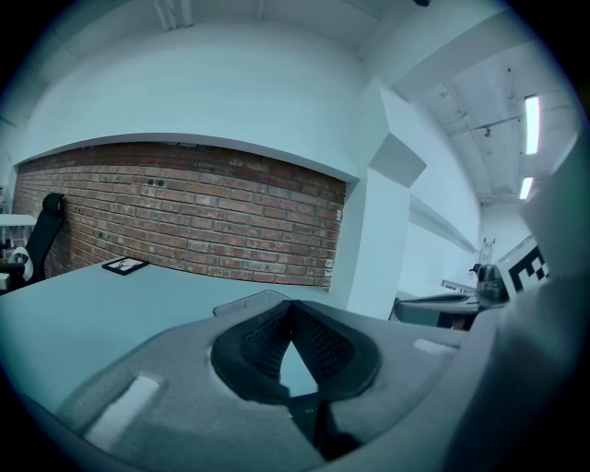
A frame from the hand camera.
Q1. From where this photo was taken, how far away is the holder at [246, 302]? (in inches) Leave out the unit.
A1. 13.8

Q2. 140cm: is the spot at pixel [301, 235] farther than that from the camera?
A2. no

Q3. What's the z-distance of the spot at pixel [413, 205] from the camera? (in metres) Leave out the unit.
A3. 1.007

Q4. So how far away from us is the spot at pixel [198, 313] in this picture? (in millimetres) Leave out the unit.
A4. 352

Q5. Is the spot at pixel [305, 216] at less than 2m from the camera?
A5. yes

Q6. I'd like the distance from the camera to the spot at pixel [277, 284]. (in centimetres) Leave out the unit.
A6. 74.9

